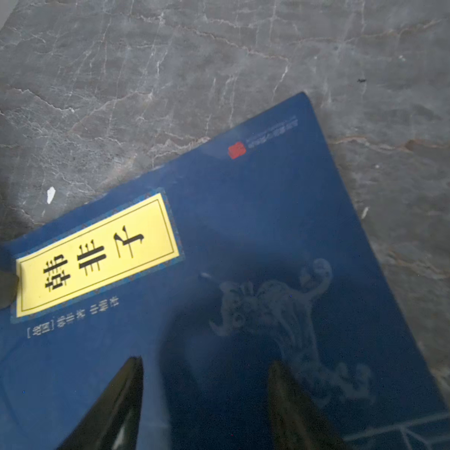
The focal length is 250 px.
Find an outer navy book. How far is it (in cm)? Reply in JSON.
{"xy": [269, 286], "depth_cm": 10.8}
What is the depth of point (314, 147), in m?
0.119
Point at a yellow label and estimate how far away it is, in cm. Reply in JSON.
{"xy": [128, 242], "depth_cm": 13.2}
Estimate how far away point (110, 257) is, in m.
0.133
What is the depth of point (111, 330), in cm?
12.3
